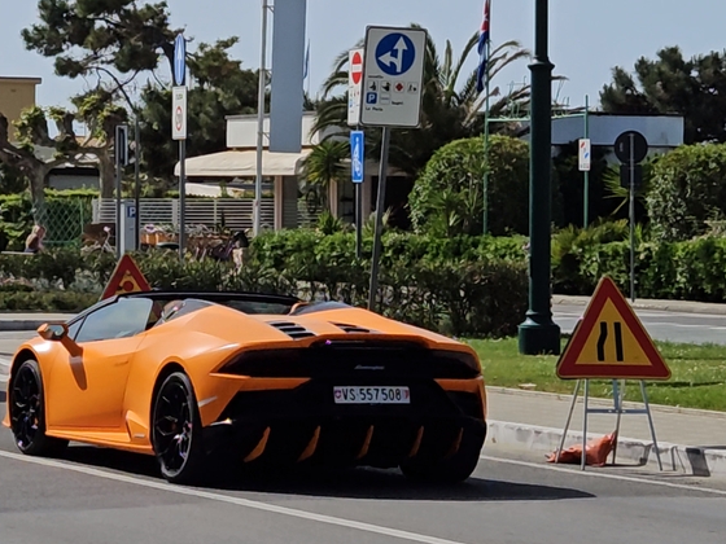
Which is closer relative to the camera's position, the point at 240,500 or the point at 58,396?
the point at 240,500

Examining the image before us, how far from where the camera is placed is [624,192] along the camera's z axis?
41.2 metres

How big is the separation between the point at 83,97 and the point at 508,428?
68.0 m

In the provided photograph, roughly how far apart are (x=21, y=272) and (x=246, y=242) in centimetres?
1069

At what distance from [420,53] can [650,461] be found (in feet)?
17.4

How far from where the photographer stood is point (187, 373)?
973cm

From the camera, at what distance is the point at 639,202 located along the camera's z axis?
45786 millimetres

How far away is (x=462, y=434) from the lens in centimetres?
1012

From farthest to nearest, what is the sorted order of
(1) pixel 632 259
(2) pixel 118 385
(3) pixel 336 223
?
(3) pixel 336 223 > (1) pixel 632 259 > (2) pixel 118 385

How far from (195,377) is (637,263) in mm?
26181

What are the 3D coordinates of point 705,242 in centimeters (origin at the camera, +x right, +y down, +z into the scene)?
(699, -59, 3312)

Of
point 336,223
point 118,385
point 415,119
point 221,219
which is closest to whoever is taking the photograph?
point 118,385

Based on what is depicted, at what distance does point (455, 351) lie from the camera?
10.1 meters

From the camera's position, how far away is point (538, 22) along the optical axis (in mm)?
18170

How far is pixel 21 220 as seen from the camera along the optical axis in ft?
188

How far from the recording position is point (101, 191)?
59.1m

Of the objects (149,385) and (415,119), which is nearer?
(149,385)

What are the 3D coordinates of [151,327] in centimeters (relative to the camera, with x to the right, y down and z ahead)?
(-141, 37, 1081)

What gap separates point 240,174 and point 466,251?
16.0m

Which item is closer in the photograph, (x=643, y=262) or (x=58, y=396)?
(x=58, y=396)

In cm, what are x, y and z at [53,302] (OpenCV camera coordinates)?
(-530, 52, 2777)

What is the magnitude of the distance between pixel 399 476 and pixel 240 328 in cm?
184

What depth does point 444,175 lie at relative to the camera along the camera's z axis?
43579 millimetres
